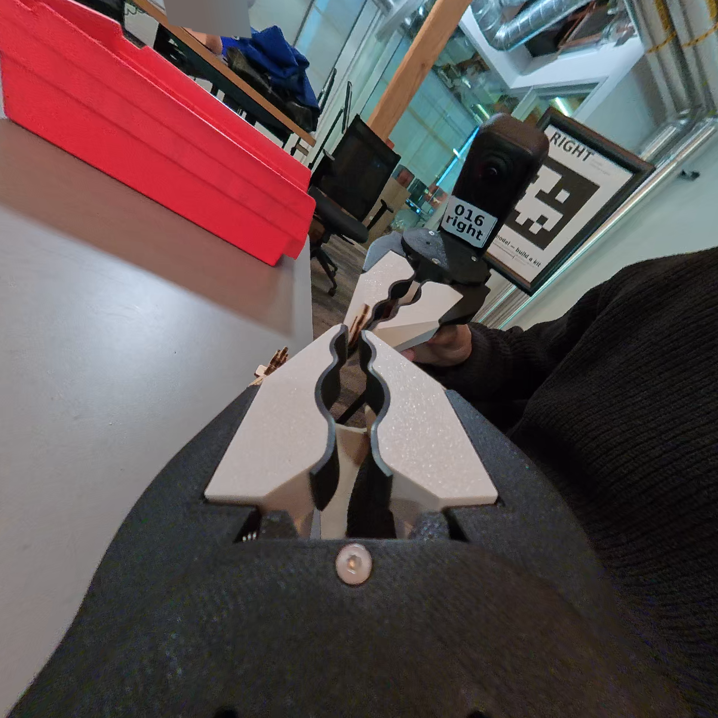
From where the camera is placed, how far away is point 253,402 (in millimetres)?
89

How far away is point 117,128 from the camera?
0.938 feet

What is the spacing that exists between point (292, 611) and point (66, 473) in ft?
0.472

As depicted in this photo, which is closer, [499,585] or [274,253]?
[499,585]

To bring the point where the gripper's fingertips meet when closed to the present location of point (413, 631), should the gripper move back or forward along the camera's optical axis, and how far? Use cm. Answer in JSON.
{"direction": "back", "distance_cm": 11.0}

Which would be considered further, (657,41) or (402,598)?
(657,41)

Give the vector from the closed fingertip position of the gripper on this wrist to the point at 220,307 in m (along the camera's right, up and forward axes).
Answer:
(-0.127, 0.032, 0.122)

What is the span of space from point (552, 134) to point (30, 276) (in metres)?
0.882

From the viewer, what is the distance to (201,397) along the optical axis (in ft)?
0.644

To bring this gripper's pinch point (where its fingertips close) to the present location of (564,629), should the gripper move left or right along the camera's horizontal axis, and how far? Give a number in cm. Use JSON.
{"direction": "right", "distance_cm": 3.0}

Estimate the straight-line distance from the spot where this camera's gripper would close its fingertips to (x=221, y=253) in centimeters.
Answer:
27.0

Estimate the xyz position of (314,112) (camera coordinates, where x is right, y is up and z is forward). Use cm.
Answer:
(-21.4, 118.3, 144.5)

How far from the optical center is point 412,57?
2141 millimetres

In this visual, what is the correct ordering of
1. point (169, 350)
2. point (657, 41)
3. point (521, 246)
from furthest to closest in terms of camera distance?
point (657, 41) → point (521, 246) → point (169, 350)

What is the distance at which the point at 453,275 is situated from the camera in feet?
0.706

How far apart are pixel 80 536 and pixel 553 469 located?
29.6 centimetres

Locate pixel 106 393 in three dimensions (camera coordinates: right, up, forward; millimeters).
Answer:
(-136, -19, 162)

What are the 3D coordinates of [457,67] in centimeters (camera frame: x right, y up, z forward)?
(149.0, 438.5, 453.7)

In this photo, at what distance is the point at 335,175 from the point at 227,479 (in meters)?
2.609

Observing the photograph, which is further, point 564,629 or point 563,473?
point 563,473

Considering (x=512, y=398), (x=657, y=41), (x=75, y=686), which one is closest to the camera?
(x=75, y=686)

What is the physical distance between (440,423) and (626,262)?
3118mm

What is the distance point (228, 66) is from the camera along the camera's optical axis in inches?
50.34

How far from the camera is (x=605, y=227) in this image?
240.8 centimetres

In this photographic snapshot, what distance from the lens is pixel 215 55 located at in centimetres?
122.3

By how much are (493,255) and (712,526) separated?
688 mm

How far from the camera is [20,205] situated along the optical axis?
0.217 m
